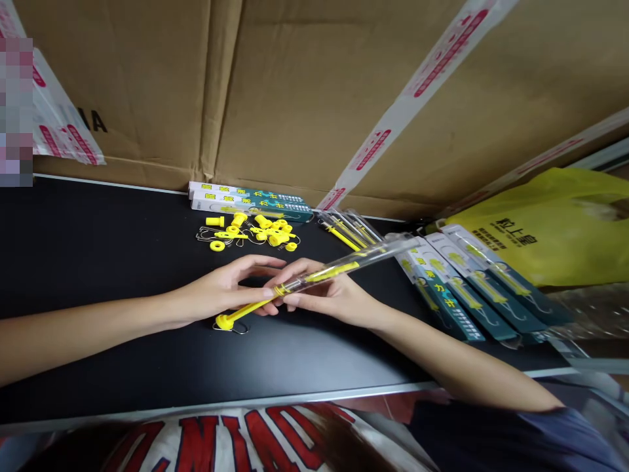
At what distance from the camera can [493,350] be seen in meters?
0.431

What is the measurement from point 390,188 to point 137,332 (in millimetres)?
509

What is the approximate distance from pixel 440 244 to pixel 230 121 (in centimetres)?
46.9

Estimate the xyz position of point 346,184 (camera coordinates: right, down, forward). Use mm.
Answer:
(53, -128, 451)

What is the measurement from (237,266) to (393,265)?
1.088 ft

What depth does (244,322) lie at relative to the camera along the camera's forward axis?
0.252 meters

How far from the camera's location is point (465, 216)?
1.777ft

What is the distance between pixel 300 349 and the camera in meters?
0.314

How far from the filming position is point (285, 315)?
297 mm

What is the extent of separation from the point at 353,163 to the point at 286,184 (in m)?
0.118

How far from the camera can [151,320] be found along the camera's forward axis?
14.8 centimetres

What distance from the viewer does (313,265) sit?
0.771 ft

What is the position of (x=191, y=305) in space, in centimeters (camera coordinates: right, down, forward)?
(-10.7, 8.2, 16.5)

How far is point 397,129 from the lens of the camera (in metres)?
0.372

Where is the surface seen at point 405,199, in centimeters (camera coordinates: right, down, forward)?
(17.8, -10.2, 54.4)

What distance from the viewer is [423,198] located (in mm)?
555

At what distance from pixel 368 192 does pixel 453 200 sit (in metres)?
0.219
